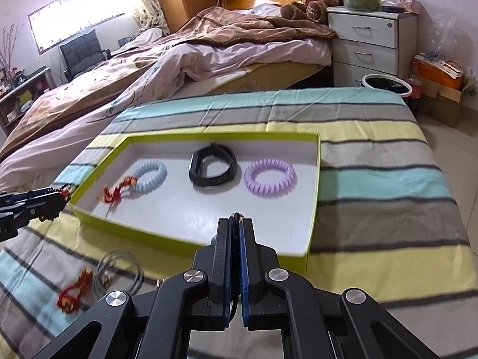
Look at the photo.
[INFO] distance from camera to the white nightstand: 92.7 centimeters.
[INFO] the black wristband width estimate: 5.4 centimeters.
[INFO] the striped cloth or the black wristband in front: The striped cloth.
